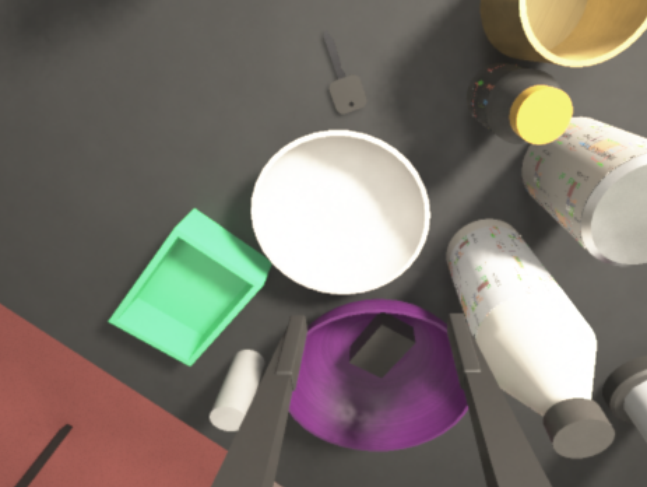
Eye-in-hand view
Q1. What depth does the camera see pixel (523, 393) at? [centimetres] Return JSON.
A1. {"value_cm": 21.2}

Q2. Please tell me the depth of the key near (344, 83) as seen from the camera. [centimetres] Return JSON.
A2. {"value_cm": 29.3}

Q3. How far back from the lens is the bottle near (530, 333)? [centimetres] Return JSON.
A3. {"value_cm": 21.4}

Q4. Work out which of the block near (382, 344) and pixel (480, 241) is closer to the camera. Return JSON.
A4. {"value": "pixel (480, 241)"}

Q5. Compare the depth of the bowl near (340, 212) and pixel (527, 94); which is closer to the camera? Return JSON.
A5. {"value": "pixel (527, 94)"}

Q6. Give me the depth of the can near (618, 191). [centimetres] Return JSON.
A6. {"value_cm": 20.1}

